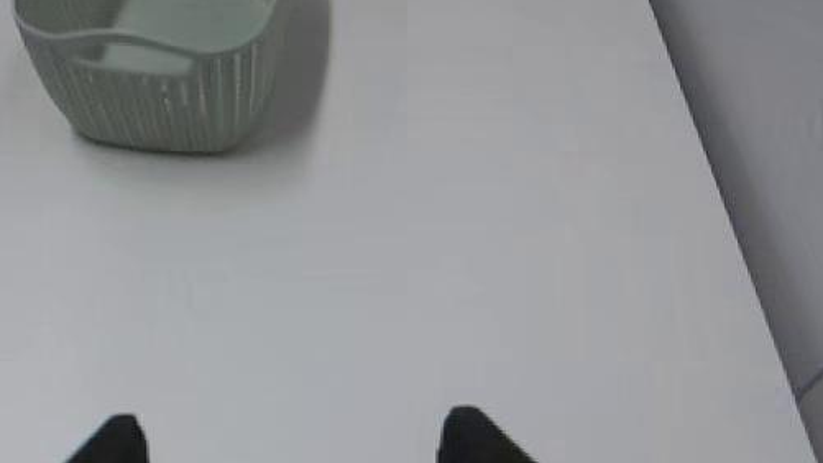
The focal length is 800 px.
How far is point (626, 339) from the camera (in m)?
0.44
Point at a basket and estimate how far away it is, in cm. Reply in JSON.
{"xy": [147, 7], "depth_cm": 58.5}
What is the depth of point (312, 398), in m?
0.41
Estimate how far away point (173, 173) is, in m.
0.50
